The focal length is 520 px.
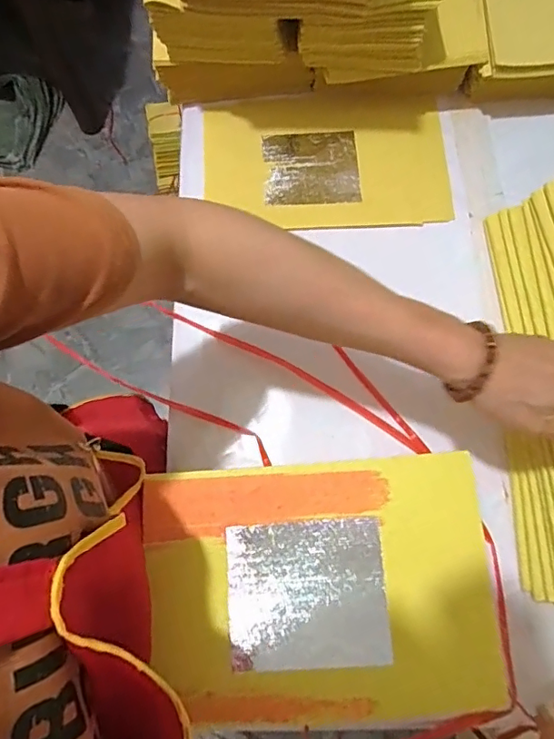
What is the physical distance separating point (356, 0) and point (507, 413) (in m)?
0.353

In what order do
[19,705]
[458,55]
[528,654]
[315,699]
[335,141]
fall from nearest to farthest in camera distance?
1. [19,705]
2. [315,699]
3. [528,654]
4. [458,55]
5. [335,141]

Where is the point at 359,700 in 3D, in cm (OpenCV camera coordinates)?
(5.3, 20.8, 35.7)

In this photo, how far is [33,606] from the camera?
206 millimetres

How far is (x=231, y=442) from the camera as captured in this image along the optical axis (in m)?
0.480

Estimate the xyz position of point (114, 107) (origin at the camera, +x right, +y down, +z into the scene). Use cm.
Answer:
(-54.1, -87.7, 164.2)

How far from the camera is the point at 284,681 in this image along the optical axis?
358mm

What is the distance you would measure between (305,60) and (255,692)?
0.538 metres

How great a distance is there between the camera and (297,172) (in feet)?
1.781

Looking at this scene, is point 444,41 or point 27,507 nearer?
point 27,507

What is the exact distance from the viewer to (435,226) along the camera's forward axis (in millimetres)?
529

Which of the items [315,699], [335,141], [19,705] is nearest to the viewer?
[19,705]

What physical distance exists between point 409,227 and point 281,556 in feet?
1.131

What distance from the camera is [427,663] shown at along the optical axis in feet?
1.167

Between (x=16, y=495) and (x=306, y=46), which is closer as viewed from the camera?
(x=16, y=495)

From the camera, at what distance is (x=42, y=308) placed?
22.6 cm

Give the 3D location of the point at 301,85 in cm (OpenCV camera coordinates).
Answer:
(2.8, -31.8, 54.7)

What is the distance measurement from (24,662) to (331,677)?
0.220m

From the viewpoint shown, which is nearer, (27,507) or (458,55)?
(27,507)

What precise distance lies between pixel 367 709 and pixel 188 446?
234 mm

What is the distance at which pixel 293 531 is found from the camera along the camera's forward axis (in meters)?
0.374

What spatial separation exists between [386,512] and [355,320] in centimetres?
14.3

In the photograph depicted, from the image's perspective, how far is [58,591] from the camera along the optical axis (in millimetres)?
217
